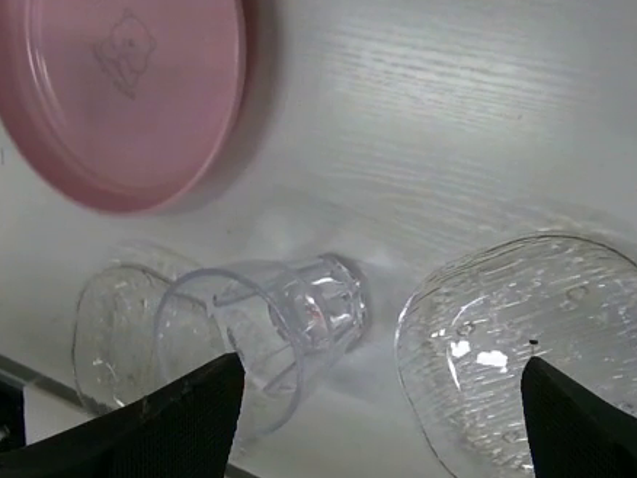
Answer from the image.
Aligning the TCP with the pink plate at pixel column 114, row 47 requires a shift to the left.
To be level with the pink plate at pixel column 114, row 47, the gripper must still advance twenty-five centimetres.
